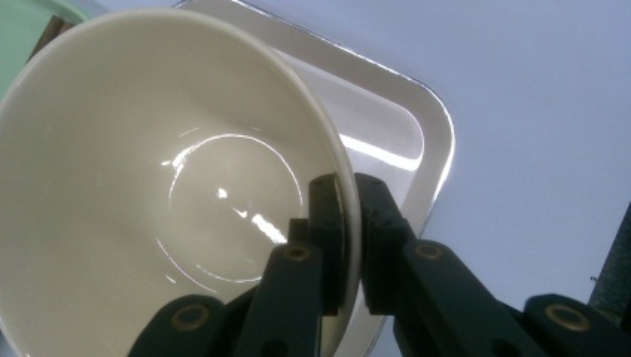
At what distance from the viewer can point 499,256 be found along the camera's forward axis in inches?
6.85

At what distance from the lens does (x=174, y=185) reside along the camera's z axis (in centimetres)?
15.2

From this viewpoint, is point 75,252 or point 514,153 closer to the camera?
point 75,252

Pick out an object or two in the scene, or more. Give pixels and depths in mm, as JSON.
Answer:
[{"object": "small square white plate", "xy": [405, 125], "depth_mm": 168}, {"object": "cream bowl", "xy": [151, 185], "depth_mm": 149}]

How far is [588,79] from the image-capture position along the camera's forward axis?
17.0cm

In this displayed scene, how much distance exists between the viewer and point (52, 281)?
4.63 inches

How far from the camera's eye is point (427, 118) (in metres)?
0.168

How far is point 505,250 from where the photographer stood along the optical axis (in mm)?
174

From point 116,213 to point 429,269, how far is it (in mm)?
138

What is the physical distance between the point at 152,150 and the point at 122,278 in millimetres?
58

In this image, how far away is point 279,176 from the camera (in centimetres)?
15.2

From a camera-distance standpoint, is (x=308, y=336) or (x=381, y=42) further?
(x=381, y=42)

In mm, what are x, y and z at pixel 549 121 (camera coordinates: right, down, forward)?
(125, -30, 171)

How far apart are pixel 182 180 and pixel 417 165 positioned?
117mm

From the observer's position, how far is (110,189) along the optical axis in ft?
0.464

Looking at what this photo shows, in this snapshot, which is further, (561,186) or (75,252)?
(561,186)

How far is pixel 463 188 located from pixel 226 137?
0.124 metres

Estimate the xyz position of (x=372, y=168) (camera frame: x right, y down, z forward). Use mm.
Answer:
(30, -5, 169)
